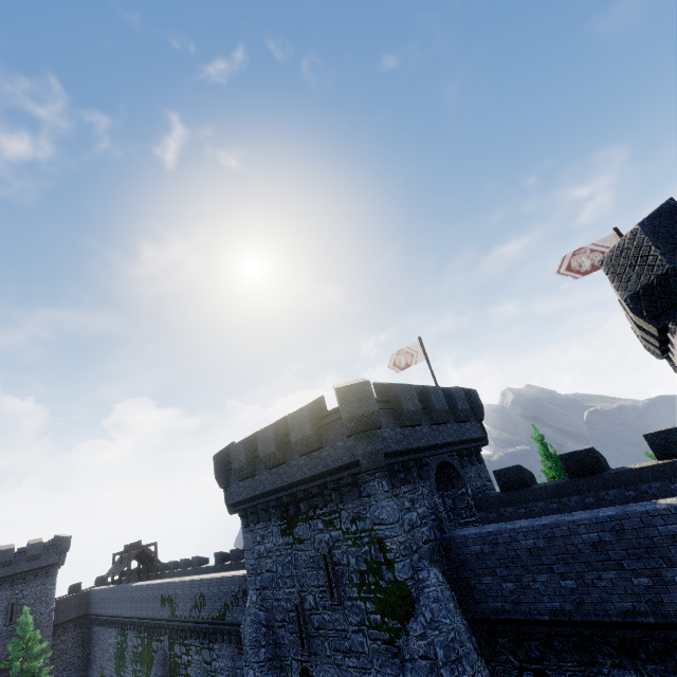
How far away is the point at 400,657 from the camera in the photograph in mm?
10727

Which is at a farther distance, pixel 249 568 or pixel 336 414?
pixel 249 568

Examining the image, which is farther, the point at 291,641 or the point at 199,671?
the point at 199,671

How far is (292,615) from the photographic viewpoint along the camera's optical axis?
14320mm

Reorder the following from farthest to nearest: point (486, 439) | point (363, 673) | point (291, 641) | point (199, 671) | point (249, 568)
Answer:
point (199, 671)
point (486, 439)
point (249, 568)
point (291, 641)
point (363, 673)

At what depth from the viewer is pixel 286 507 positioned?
612 inches

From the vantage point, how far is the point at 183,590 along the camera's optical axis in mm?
26375

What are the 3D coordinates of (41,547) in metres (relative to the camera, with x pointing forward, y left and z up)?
(40.31, 35.34, -24.88)

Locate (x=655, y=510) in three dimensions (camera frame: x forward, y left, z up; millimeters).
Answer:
(9250, -8657, -4697)

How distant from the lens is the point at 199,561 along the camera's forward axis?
34.1 meters

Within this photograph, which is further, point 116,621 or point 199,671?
point 116,621

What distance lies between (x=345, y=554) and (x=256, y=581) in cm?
644

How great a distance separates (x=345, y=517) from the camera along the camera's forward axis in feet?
43.0

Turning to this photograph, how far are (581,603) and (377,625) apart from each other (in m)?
6.36

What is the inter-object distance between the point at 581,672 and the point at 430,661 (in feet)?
15.1

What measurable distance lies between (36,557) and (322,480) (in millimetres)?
47937

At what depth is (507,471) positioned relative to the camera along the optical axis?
15.8 m

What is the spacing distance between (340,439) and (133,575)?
50315mm

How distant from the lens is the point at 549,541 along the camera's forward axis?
35.4ft

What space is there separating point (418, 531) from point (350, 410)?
5.16m

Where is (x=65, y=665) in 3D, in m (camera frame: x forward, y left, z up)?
(39.97, 32.29, -38.66)

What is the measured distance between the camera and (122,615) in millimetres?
34375

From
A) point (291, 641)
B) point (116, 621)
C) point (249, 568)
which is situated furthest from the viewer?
point (116, 621)
